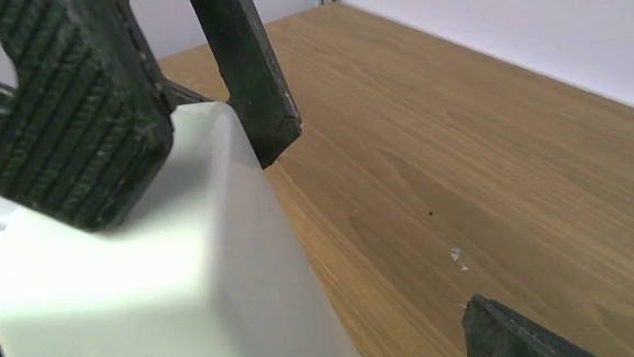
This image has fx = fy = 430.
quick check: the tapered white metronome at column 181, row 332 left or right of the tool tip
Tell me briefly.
Easy: left.
